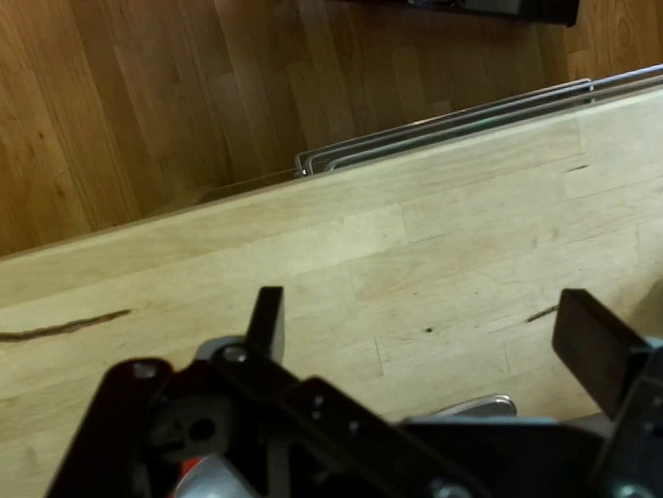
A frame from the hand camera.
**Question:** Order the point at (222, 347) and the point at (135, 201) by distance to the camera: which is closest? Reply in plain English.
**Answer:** The point at (222, 347) sits closer.

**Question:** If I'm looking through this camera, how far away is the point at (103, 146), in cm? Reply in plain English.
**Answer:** It's roughly 109.5 cm from the lens.

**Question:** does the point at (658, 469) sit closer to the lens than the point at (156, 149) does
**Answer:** Yes.

